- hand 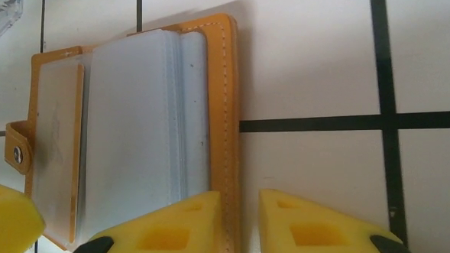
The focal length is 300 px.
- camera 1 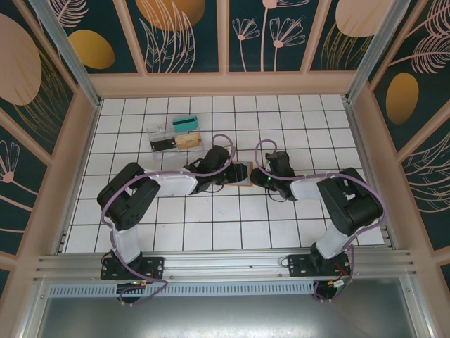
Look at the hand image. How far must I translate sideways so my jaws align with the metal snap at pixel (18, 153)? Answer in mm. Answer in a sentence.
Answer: I need to move sideways to line up with the metal snap at pixel (18, 153), and the move is 123 mm left.
